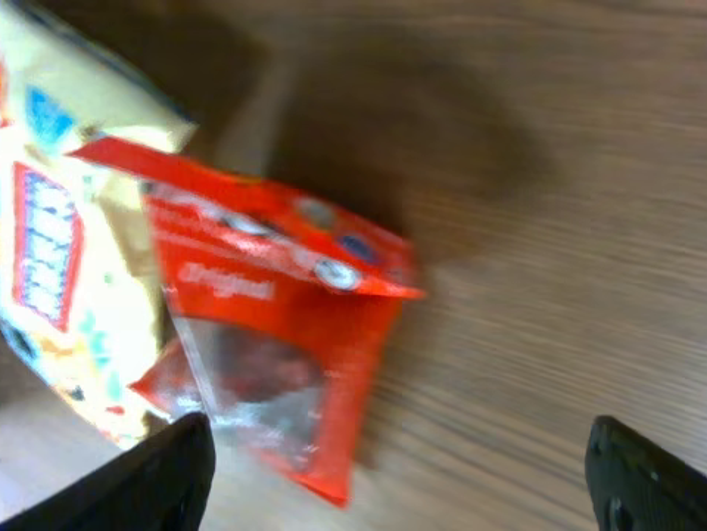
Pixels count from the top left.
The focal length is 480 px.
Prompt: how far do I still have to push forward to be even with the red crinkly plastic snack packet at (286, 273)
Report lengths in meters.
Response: 0.079 m

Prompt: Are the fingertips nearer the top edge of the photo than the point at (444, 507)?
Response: yes

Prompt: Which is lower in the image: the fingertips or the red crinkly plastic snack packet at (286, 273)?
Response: the fingertips

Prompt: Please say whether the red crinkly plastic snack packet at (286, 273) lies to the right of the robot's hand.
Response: no

